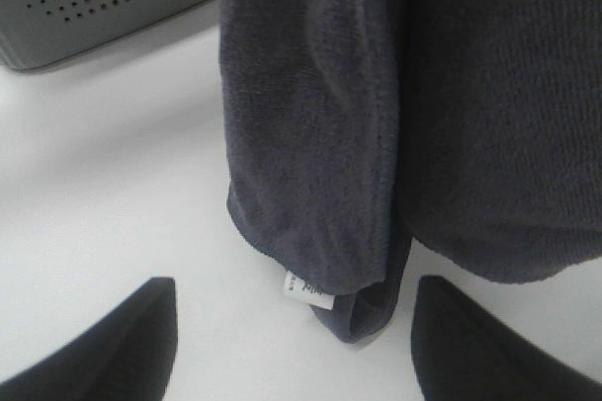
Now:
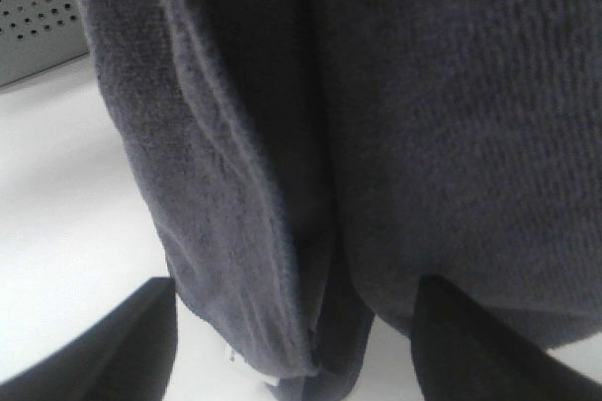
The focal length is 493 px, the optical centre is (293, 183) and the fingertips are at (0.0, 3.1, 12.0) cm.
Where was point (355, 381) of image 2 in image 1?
[392, 314]
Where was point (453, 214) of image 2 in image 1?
[511, 137]
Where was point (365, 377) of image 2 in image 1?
[399, 311]
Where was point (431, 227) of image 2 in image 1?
[492, 149]
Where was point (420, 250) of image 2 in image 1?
[479, 171]
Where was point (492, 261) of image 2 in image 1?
[537, 179]
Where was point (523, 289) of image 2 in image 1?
[559, 205]
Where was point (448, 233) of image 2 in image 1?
[505, 154]
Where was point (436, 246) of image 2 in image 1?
[493, 166]
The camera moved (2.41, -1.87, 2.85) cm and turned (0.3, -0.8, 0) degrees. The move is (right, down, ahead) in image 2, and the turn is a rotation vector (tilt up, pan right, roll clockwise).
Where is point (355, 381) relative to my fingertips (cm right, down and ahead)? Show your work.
In image 1: (392, 314)
Lens distortion: small
With the camera's turn undone = (392, 314) rotated by (-0.3, 0.8, 0) degrees = (399, 317)
Parallax in y = 317 - 381 = -64 px
Pixels from centre = 317 - 183 = 134 px
Depth = (focal length · move down - pixels from centre · move ahead) / parallax = (493 · (-1.87) - 134 · 2.85) / (-64) = (-921.91 - 381.9) / (-64) = -1303.81 / (-64) = 20.4 cm
Right of the camera = (x - centre x) · depth / focal length = (355 - 293) · 20.4 / 493 = 2.6 cm
Down from the camera = (y - centre y) · depth / focal length = (381 - 183) · 20.4 / 493 = 8.2 cm
Offset = (right, down, depth) - fingertips = (2.6, 8.2, 20.4) - (0.0, 3.1, 12.0) = (2.6, 5.1, 8.4) cm
Between the fingers? no
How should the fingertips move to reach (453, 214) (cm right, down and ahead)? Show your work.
In image 1: (511, 137)
Lens distortion: small
With the camera's turn undone = (511, 137) rotated by (-0.3, 0.8, 0) degrees = (519, 139)
Parallax in y = 139 - 214 = -75 px
Pixels from centre = 139 - 183 = -44 px
Depth = (focal length · move down - pixels from centre · move ahead) / parallax = (493 · (-1.87) - (-44) · 2.85) / (-75) = (-921.91 - (-125.4)) / (-75) = -796.51 / (-75) = 10.6 cm
Right of the camera = (x - centre x) · depth / focal length = (453 - 293) · 10.6 / 493 = 3.4 cm
Down from the camera = (y - centre y) · depth / focal length = (214 - 183) · 10.6 / 493 = 0.7 cm
Offset = (right, down, depth) - fingertips = (3.4, 0.7, 10.6) - (0.0, 3.1, 12.0) = (3.4, -2.4, -1.4) cm
Between the fingers? no
